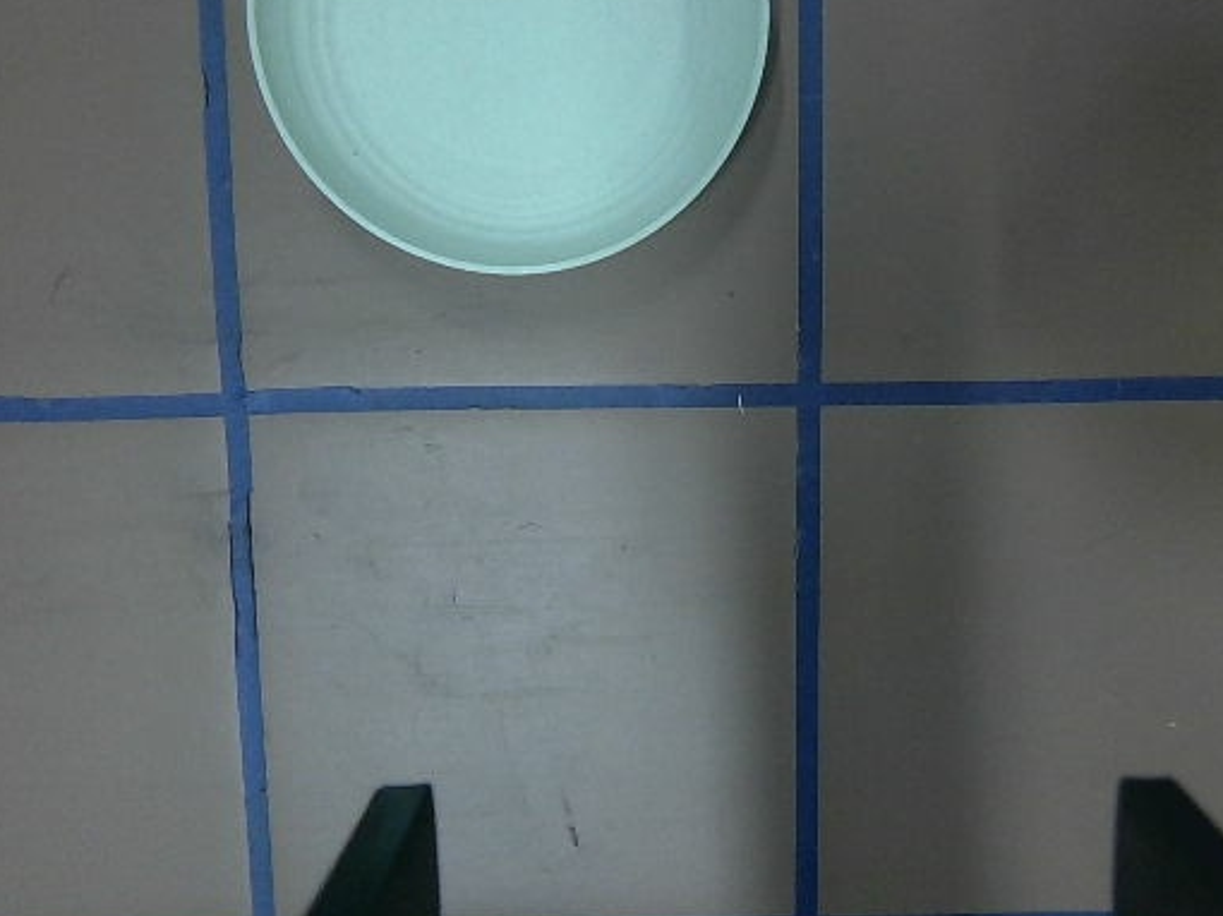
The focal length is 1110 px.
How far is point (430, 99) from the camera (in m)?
0.451
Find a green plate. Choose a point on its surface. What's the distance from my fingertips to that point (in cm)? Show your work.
Where the fingertips would meet: pixel (768, 807), depth ≈ 16.0 cm
Green plate: pixel (507, 44), depth ≈ 44.8 cm
Ahead = object depth − fingertip depth = 44.8 − 16.0 = 28.8 cm
Right of the fingertips ≈ -8.4 cm
Down from the fingertips ≈ -20.4 cm
Total distance = √(ahead² + right² + down²) = √(28.8² + (-8.4)² + (-20.4)²) = 36.3 cm
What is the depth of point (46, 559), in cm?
47.5
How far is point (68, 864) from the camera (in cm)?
49.1
